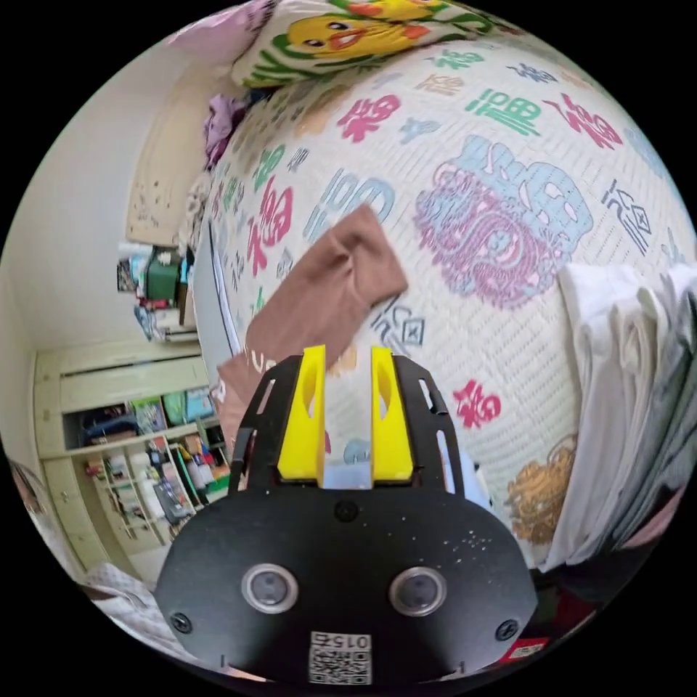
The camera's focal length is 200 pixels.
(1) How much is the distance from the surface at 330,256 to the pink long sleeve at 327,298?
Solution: around 5.2 centimeters
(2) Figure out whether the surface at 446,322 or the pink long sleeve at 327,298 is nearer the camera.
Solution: the surface at 446,322
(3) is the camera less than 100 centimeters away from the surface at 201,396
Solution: nope
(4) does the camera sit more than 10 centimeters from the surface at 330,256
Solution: yep
